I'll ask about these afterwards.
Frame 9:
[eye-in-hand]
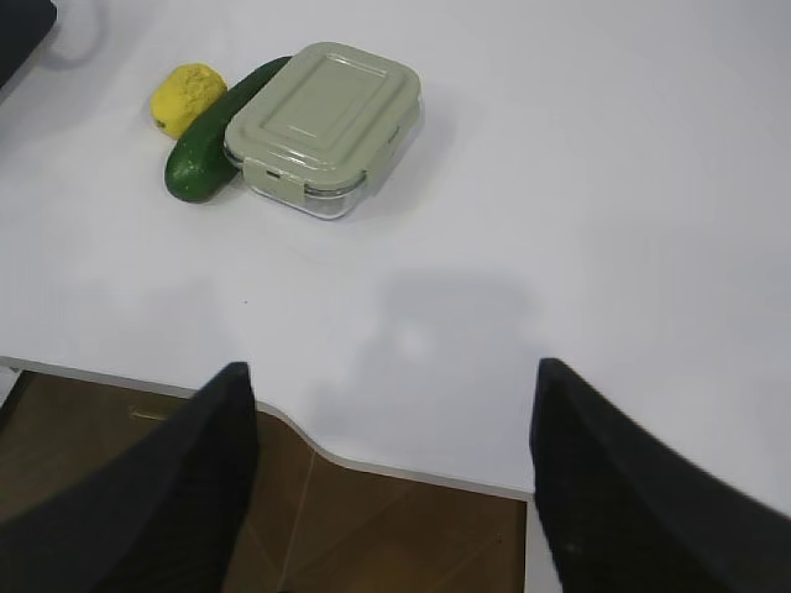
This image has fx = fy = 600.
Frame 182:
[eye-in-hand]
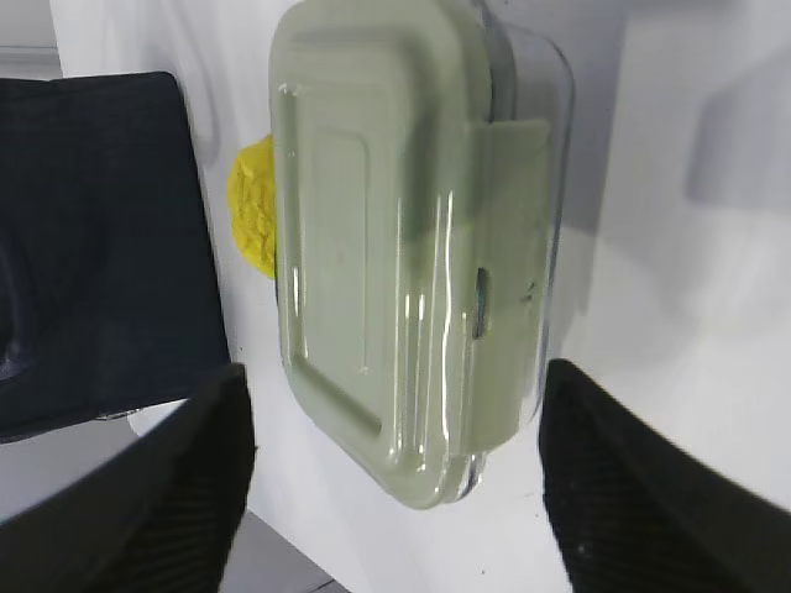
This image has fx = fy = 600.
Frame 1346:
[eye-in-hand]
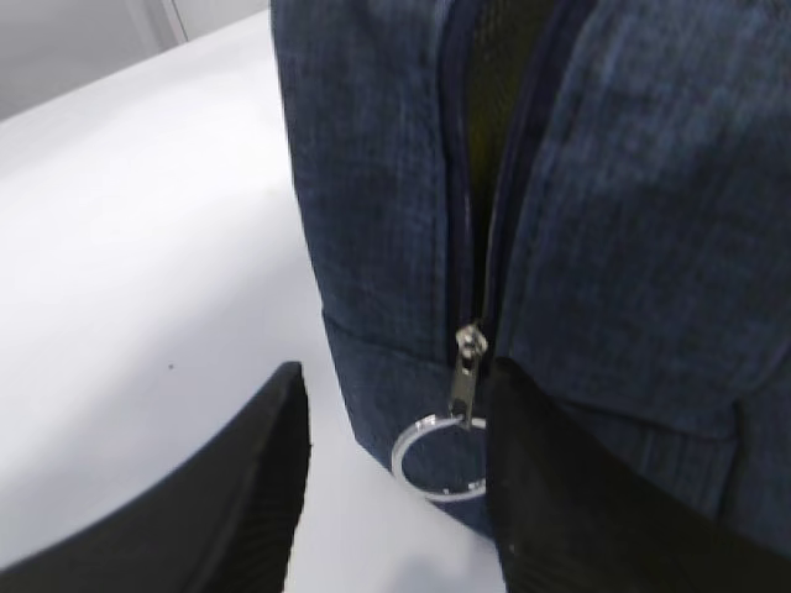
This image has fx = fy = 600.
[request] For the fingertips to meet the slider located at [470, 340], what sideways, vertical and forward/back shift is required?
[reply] 1.8 cm to the right, 0.2 cm up, 2.0 cm forward.
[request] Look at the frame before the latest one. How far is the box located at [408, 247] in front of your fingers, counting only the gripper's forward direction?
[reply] 4.0 cm.
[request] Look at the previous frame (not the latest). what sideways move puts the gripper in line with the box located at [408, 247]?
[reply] 0.5 cm to the right.
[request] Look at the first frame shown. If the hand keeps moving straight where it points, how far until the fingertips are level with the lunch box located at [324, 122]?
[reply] 31.8 cm.
